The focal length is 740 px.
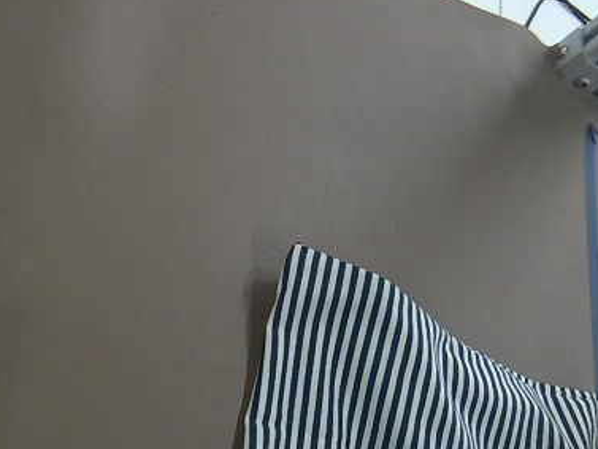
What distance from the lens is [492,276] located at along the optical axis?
43.7 centimetres

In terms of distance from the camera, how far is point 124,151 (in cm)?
35.4

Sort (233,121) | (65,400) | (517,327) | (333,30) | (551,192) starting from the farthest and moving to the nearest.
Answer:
(551,192) > (333,30) > (517,327) > (233,121) > (65,400)

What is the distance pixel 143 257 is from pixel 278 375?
0.271ft

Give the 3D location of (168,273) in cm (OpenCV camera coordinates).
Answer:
(-6.0, 2.3, 33.6)

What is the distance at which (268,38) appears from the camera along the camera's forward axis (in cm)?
43.3

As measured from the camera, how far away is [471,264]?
0.43m

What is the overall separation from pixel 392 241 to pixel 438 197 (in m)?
0.05

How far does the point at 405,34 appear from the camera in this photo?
1.618 feet

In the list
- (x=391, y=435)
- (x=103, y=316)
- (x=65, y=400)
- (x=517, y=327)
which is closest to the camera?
(x=65, y=400)

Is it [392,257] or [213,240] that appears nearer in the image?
[213,240]

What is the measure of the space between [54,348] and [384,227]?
0.641ft

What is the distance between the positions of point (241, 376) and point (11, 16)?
0.21 metres

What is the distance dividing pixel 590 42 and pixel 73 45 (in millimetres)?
351

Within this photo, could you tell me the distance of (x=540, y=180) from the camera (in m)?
0.49

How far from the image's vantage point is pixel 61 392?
288 mm

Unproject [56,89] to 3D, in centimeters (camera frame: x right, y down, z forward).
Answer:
(-11.6, -6.5, 35.0)

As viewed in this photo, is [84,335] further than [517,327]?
No

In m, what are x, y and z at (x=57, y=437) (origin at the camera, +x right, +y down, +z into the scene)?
(-0.095, 0.084, 0.280)

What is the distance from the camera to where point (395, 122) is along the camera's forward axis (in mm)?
453

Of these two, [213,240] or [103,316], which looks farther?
[213,240]

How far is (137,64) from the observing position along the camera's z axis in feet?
1.25

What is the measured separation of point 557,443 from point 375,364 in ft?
0.38
